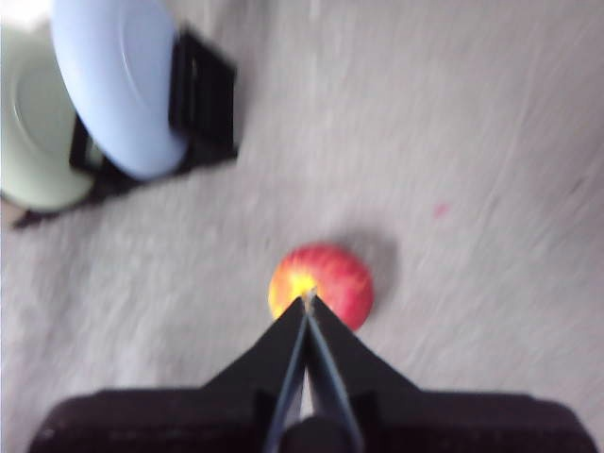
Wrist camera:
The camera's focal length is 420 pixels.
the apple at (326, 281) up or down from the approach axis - down
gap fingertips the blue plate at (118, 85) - 26.9 centimetres
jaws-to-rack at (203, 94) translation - 10.5 centimetres to the left, 4.0 centimetres up, 32.7 centimetres forward
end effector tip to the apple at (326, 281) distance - 15.5 centimetres
